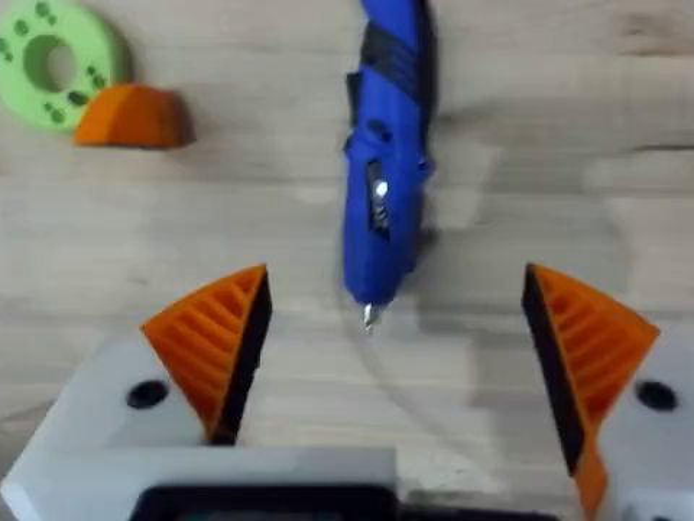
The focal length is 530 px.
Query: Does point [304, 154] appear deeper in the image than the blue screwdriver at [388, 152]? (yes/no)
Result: Yes
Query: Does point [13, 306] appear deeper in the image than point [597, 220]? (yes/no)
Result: Yes
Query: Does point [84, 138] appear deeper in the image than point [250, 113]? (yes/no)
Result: No
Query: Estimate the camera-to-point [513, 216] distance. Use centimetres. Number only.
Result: 35.7
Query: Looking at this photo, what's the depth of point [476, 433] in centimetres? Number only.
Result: 38.9
